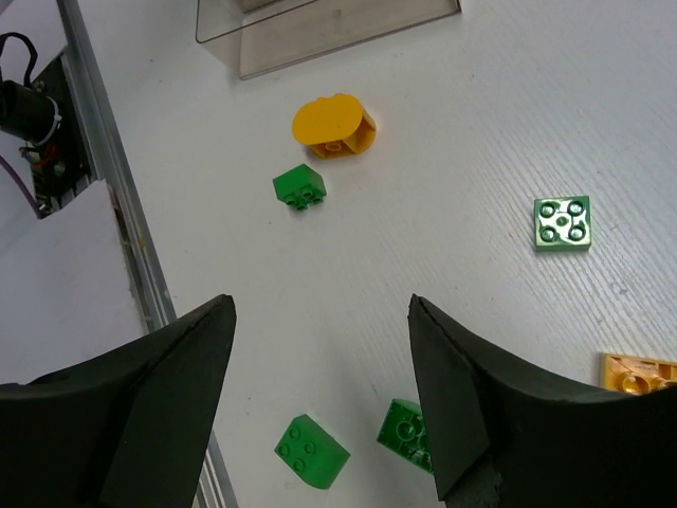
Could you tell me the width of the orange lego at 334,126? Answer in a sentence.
A gripper closing on the orange lego at 334,126 needs an opening of about 4.7 cm.

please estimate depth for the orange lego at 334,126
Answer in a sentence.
The orange lego at 334,126 appears at a camera distance of 32.8 cm.

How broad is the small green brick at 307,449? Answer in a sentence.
To fit around the small green brick at 307,449, the fingers should spread 3.5 cm.

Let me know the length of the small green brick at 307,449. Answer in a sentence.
The length of the small green brick at 307,449 is about 5.0 cm.

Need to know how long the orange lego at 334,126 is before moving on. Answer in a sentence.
Measured end to end, the orange lego at 334,126 is approximately 6.6 cm.

